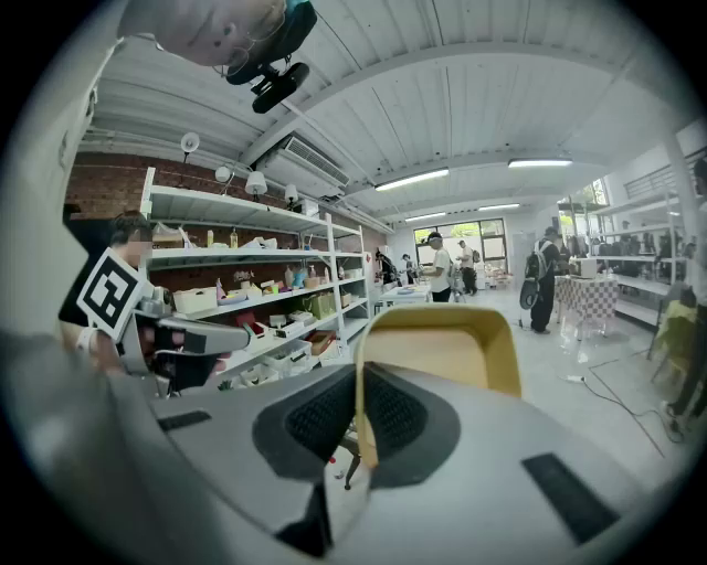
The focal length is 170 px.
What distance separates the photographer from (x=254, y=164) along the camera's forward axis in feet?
5.721

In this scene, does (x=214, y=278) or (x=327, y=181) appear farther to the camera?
(x=327, y=181)

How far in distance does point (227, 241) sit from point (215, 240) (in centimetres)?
12.5

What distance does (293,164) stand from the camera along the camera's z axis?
5.619 ft

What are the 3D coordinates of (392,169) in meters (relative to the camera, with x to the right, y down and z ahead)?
(0.600, -1.951, 2.606)

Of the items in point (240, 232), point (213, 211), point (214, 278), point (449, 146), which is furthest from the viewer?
point (449, 146)

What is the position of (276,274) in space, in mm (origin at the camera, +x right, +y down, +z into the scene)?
(-1092, -60, 2064)

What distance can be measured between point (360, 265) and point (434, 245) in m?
1.442

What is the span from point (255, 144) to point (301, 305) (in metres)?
2.047

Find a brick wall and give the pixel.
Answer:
(109, 189)

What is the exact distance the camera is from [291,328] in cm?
146.2

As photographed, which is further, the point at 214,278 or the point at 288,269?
the point at 288,269

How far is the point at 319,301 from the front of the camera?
191.7cm

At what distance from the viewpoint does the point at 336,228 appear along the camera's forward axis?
2419mm

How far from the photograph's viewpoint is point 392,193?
3627 millimetres

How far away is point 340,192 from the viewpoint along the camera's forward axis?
2.771 m

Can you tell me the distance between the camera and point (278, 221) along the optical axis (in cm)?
172.8

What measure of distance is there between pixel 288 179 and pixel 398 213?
3.303 m
